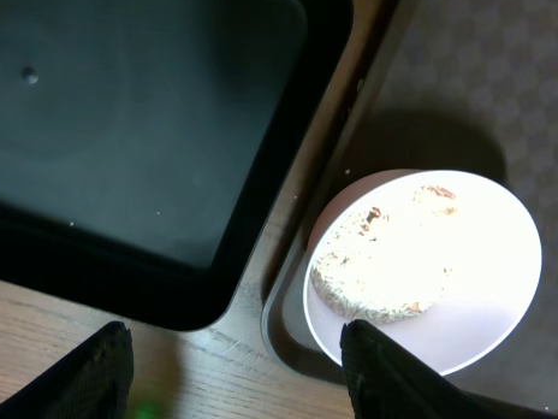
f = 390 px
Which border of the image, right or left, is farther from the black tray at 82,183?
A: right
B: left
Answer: A: right
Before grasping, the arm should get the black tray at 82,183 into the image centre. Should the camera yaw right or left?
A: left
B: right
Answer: A: left
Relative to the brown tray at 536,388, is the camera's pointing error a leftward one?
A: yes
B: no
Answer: A: yes
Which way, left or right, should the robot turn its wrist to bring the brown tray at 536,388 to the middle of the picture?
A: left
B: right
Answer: B: right
